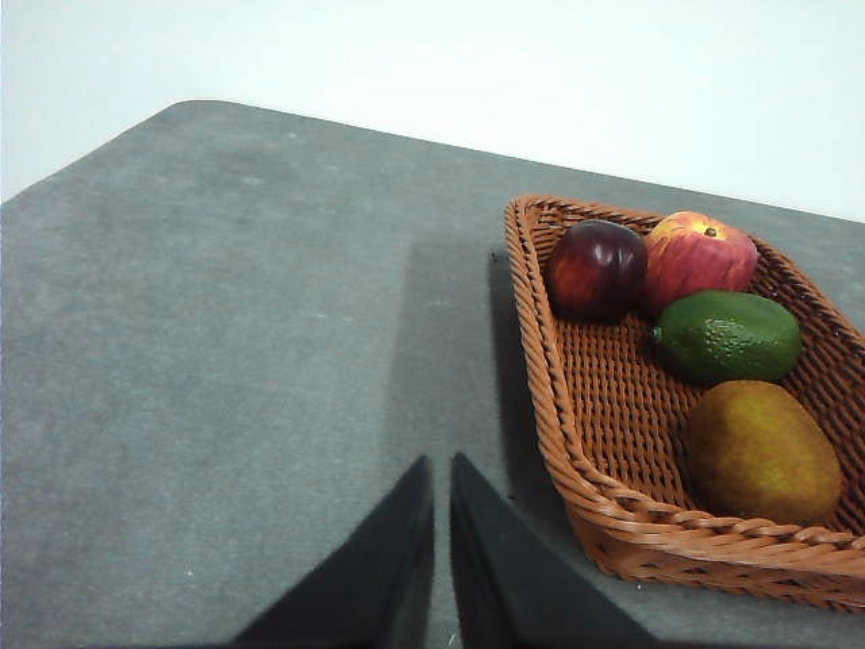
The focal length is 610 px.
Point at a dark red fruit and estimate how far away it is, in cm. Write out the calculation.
Location: (595, 269)
Endpoints: (588, 321), (603, 221)
Span in pixels = sqrt((603 - 588)**2 + (321 - 221)**2) = 101 px
True span ~ 6.3 cm
Distance from the camera = focal length * true span / span in pixels = 610 * 6.3 / 101 = 38.0 cm
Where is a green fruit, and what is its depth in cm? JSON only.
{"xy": [726, 335], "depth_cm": 33.3}
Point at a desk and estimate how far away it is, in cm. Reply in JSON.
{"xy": [218, 338], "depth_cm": 32.6}
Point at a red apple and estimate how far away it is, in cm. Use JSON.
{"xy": [696, 258], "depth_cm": 37.1}
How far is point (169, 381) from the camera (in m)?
0.29
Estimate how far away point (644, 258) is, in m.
0.38
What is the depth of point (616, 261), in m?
0.37
